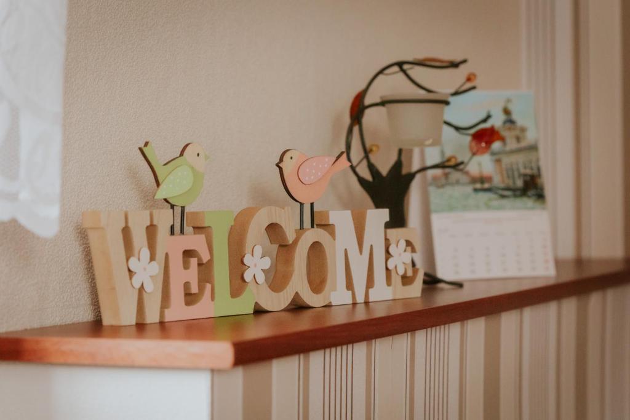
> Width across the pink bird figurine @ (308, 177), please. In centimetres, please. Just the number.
6.6
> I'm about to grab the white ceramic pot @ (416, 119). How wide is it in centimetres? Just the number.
6.1
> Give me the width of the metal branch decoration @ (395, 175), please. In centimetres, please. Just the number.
18.0
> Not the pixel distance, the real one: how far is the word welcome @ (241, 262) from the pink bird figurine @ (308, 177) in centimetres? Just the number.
11.4
